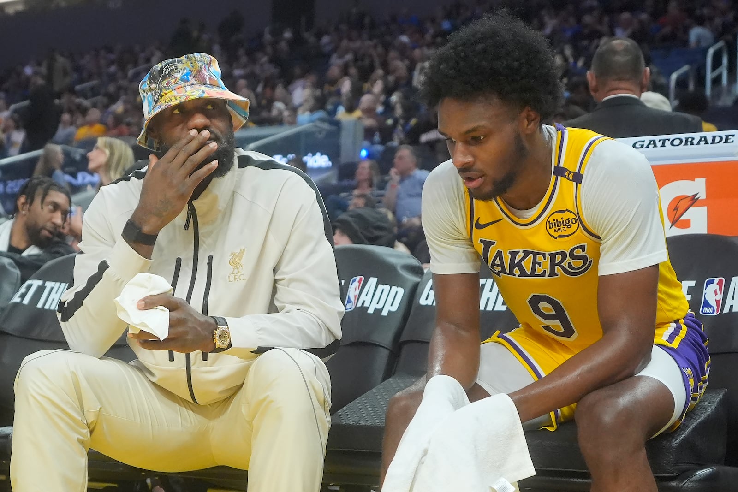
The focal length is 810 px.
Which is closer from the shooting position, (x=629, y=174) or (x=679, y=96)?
(x=629, y=174)

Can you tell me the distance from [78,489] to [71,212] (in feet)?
13.5

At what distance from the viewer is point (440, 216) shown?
2059 millimetres

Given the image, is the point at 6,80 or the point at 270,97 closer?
the point at 270,97

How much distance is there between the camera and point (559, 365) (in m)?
1.78

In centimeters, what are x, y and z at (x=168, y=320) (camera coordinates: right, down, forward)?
(-47, 17, 188)

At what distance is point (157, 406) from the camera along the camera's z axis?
7.04 ft

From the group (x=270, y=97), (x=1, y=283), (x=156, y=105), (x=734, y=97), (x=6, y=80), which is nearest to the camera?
(x=156, y=105)

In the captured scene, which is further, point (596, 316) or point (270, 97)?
point (270, 97)

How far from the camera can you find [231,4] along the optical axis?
9.43 m

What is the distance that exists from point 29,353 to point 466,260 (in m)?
1.98

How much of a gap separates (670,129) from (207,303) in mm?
2277

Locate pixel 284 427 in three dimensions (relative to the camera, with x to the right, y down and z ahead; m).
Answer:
(-0.19, 0.42, 1.86)

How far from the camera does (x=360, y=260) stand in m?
2.98

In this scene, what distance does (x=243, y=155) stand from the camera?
244 centimetres

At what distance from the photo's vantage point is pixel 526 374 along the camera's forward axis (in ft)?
6.53

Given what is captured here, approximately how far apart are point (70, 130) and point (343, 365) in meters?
7.09

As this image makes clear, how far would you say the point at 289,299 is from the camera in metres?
2.17

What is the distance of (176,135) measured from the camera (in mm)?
2277

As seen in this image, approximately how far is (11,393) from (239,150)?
1448mm

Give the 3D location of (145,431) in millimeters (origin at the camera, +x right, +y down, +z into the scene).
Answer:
(-584, 485, 2109)

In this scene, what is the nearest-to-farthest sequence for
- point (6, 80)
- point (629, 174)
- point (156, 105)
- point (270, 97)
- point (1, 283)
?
point (629, 174) < point (156, 105) < point (1, 283) < point (270, 97) < point (6, 80)

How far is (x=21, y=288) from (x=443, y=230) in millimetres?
2121
